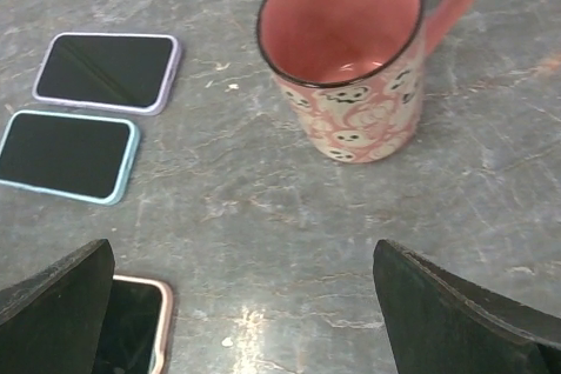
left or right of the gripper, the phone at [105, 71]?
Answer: Left, no doubt.
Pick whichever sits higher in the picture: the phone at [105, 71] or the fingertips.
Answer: The phone at [105, 71] is higher in the picture.
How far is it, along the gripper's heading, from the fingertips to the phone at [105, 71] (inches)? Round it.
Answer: It's 11 inches.
